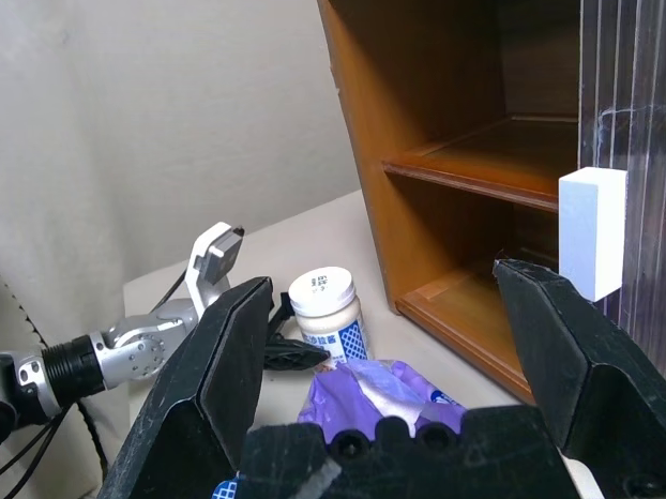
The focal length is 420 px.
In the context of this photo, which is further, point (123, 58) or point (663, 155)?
point (123, 58)

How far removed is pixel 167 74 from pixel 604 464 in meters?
0.896

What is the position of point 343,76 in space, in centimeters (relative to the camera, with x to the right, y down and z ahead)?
(0.9, -14.4, 34.7)

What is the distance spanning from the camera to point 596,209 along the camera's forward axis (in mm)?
185

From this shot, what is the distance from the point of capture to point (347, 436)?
0.062m

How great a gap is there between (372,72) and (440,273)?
22.0 cm

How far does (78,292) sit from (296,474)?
948 millimetres

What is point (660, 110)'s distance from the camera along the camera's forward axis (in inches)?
6.66

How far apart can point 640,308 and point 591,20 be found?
0.137m

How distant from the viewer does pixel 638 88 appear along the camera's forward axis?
0.172 m

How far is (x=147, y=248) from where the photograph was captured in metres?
0.886

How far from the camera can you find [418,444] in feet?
0.199

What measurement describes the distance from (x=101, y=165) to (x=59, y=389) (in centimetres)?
57.5

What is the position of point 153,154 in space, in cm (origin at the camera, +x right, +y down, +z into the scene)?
(-36.0, -19.0, 83.3)

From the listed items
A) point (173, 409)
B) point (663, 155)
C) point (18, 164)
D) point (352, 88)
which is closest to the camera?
point (173, 409)

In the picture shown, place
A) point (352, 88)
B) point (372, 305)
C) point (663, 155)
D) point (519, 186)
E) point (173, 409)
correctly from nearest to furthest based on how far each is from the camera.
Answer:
point (173, 409), point (663, 155), point (519, 186), point (352, 88), point (372, 305)

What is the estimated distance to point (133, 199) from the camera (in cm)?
84.2

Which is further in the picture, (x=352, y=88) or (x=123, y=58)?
(x=123, y=58)

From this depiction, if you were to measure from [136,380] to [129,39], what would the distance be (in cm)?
65.5

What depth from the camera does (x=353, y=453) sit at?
62 mm

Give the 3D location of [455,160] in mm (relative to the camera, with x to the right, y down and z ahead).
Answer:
(100, -73, 341)

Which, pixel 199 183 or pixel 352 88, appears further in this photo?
pixel 199 183

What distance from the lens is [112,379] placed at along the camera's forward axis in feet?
1.187
